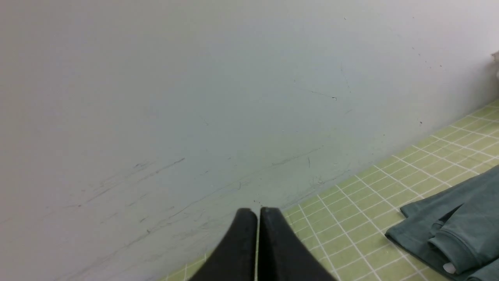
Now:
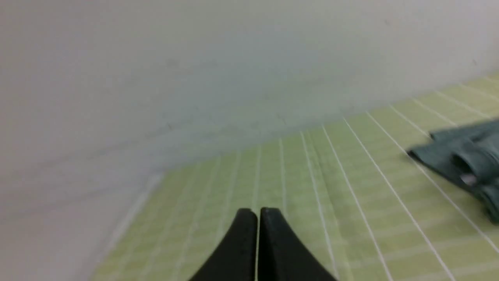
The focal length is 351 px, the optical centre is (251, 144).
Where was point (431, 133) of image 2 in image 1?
[401, 209]
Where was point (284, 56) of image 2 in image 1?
[250, 151]
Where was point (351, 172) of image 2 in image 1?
[338, 264]
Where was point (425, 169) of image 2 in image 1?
[405, 254]
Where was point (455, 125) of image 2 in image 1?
[421, 196]
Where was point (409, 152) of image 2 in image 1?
[386, 234]
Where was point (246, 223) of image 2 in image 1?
on the gripper
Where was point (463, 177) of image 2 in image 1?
[444, 265]
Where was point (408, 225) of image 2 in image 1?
out of view
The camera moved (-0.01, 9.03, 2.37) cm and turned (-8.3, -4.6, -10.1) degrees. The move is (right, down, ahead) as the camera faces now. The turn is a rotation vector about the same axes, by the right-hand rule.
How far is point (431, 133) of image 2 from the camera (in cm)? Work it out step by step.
In image 1: (401, 209)
Lens distortion: small
Without the rotation = (401, 209) rotated by (8.3, 4.6, 10.1) degrees = (422, 187)
Disparity in y = 187 - 133 = 54 px
Pixels from centre = 187 - 144 = 43 px
Depth = (focal length * move down - pixels from centre * move ahead) / disparity = (351 * 9.03 - 43 * 2.37) / 54 = (3169.53 - 101.91) / 54 = 3067.62 / 54 = 56.8 cm
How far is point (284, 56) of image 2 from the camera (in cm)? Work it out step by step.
In image 1: (250, 151)
Lens distortion: small
Without the rotation = (250, 151) rotated by (8.3, 4.6, 10.1) degrees = (282, 102)
Disparity in y = 102 - 56 = 46 px
Pixels from centre = 102 - 144 = -42 px
Depth = (focal length * move down - pixels from centre * move ahead) / disparity = (351 * 9.03 - (-42) * 2.37) / 46 = (3169.53 - (-99.54)) / 46 = 3269.07 / 46 = 71.1 cm
